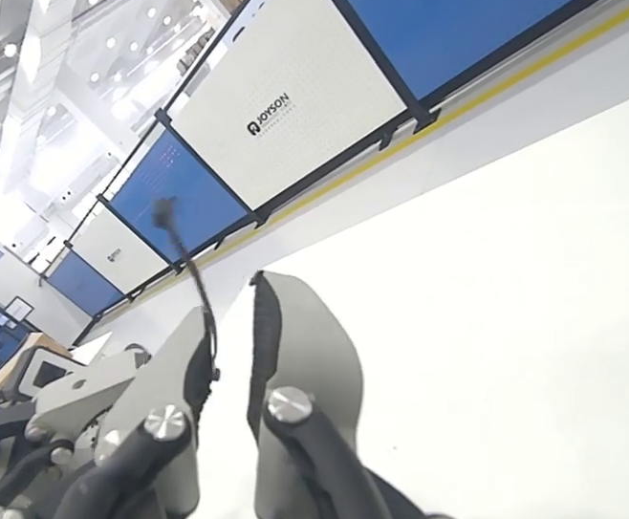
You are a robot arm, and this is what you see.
Relative to the camera, is pixel [135, 325] nearer than pixel [52, 303]?
a. Yes
b. No
Answer:
a
is the camera less than 12 m away from pixel [80, 13]
a. Yes
b. No
Answer:
a
Can you tell me which is farther away, pixel [379, 234] or pixel [351, 219]?
a. pixel [379, 234]
b. pixel [351, 219]
Answer:
b
Has pixel [582, 25] got more than 3 m of space between it and the camera?
a. Yes
b. No
Answer:
b
Let me know the depth of pixel [483, 275].
a. 1.2 m
b. 0.4 m
c. 0.6 m
Answer:
b
Measure the straight-line distance from pixel [135, 325] to pixel [52, 303].
a. 3.0 m
b. 2.0 m
Answer:
b
Determine the distance from pixel [483, 275] to pixel [351, 219].
a. 1.9 m
b. 1.0 m
Answer:
a
